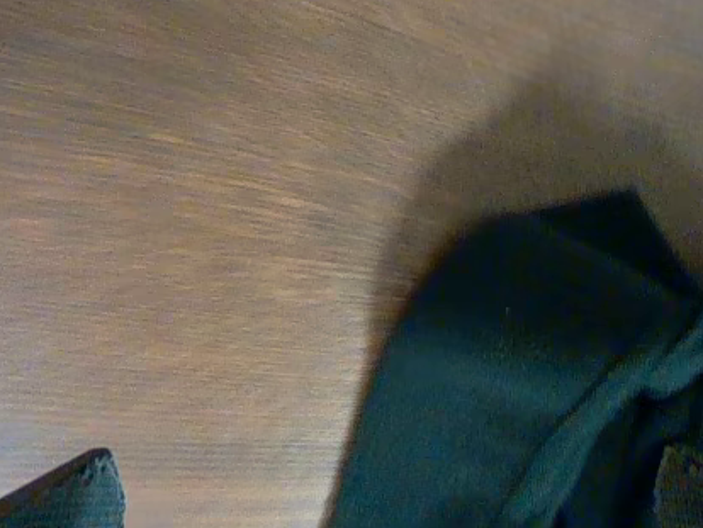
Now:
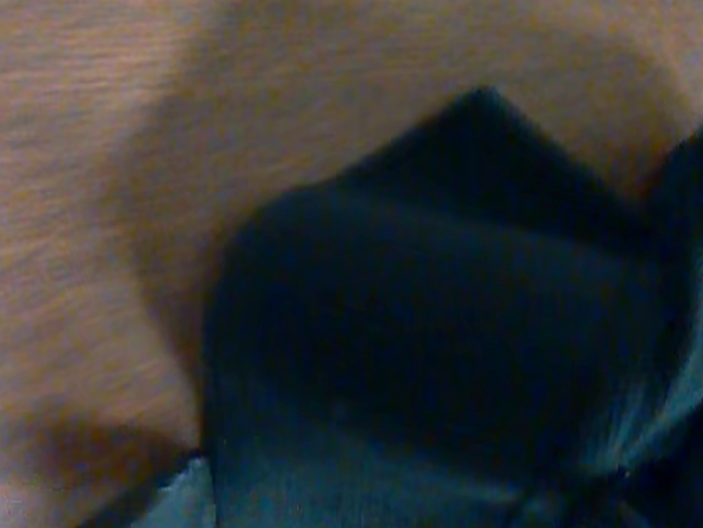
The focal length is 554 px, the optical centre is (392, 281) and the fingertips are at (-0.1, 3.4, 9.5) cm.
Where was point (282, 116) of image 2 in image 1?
[522, 164]
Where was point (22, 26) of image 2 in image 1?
[419, 80]
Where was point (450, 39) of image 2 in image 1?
[620, 149]
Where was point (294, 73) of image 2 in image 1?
[536, 144]
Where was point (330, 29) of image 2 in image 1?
[561, 125]
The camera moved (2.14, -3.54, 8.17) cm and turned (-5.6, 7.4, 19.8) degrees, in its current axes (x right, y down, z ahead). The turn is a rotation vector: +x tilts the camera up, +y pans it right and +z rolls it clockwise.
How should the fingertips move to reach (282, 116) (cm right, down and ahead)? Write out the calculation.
Same point in image 1: (522, 164)
Lens distortion: small
Corrected for the turn = (522, 164) rotated by (5.6, -7.4, -19.8) degrees = (396, 84)
Parallax in x = 396 - 282 = 114 px
Pixels from centre = 396 - 392 = 4 px
Depth = (focal length × move right - pixels from centre × move ahead) / parallax = (554 × 2.14 - 4 × 8.17) / 114 = (1185.56 - 32.68) / 114 = 1152.88 / 114 = 10.1 cm
Right of the camera = (x - centre x) × depth / focal length = (282 - 392) × 10.1 / 554 = -2.0 cm
Down from the camera = (y - centre y) × depth / focal length = (116 - 281) × 10.1 / 554 = -3.0 cm
From the fingertips = (right, down, depth) - fingertips = (-2.0, -3.0, 10.1) - (-0.1, 3.4, 9.5) = (-1.9, -6.4, 0.6) cm
Between the fingers? no
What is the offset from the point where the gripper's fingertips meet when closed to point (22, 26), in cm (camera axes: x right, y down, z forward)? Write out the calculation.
Same point in image 1: (419, 80)
Lens distortion: small
Corrected for the turn = (419, 80) rotated by (5.6, -7.4, -19.8) degrees = (265, 30)
Parallax in x = 265 - 22 = 243 px
Pixels from centre = 265 - 392 = -127 px
Depth = (focal length × move right - pixels from centre × move ahead) / parallax = (554 × 2.14 - (-127) × 8.17) / 243 = (1185.56 - (-1037.59)) / 243 = 2223.15 / 243 = 9.1 cm
Right of the camera = (x - centre x) × depth / focal length = (22 - 392) × 9.1 / 554 = -6.1 cm
Down from the camera = (y - centre y) × depth / focal length = (26 - 281) × 9.1 / 554 = -4.2 cm
From the fingertips = (right, down, depth) - fingertips = (-6.1, -4.2, 9.1) - (-0.1, 3.4, 9.5) = (-6.0, -7.6, -0.4) cm
Between the fingers? no
